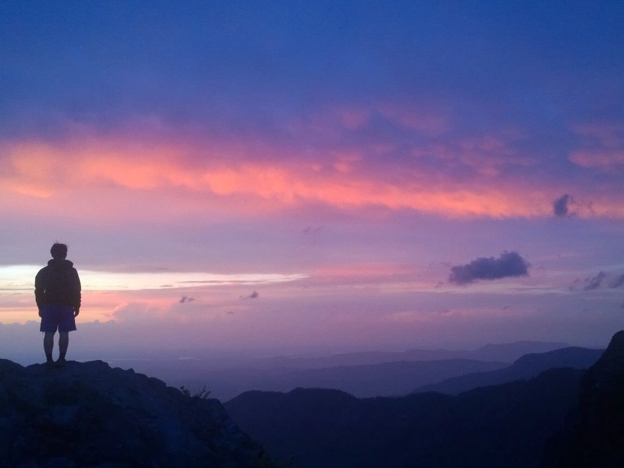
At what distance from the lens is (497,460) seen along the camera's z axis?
109ft

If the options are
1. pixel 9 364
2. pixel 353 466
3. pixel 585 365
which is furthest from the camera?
pixel 585 365

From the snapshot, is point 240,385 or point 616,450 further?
point 240,385

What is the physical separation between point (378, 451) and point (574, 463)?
2307 centimetres

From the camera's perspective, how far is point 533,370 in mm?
74455

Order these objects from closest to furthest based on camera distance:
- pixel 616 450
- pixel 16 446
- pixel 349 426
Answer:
pixel 16 446, pixel 616 450, pixel 349 426

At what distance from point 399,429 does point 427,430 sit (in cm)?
236

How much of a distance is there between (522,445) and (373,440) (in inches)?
430

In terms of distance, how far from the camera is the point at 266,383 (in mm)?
77914

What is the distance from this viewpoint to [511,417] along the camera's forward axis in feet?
124

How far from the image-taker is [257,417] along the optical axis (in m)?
44.0

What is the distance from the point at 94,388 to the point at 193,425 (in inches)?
104

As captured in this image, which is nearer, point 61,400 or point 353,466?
point 61,400

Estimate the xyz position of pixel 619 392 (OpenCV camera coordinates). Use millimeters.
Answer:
(9419, 4860, 17076)

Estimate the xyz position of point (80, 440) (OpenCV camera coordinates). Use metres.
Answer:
(-4.11, 3.67, 9.94)

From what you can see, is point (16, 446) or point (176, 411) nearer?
point (16, 446)

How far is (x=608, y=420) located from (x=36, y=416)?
15.7 metres

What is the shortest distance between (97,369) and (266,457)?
427cm

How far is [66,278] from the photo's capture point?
11.0 m

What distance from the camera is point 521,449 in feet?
109

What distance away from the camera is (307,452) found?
128 ft

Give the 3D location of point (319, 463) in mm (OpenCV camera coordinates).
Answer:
(468, 15183, 36901)

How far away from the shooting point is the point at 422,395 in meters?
47.4
